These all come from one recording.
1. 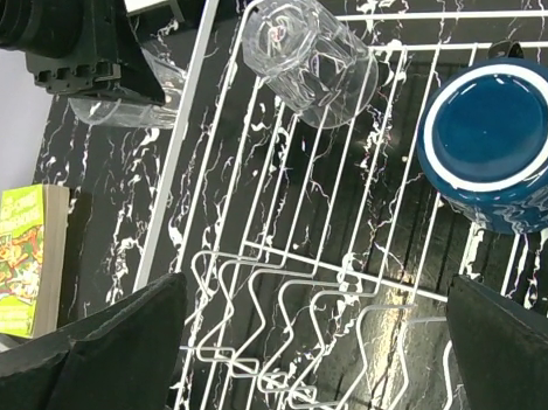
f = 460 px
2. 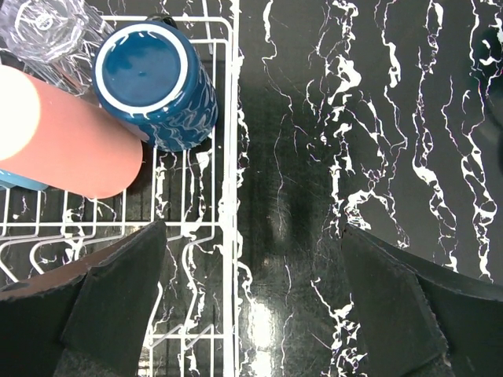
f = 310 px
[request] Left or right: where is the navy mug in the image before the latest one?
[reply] right
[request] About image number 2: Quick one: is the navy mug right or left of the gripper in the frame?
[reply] left
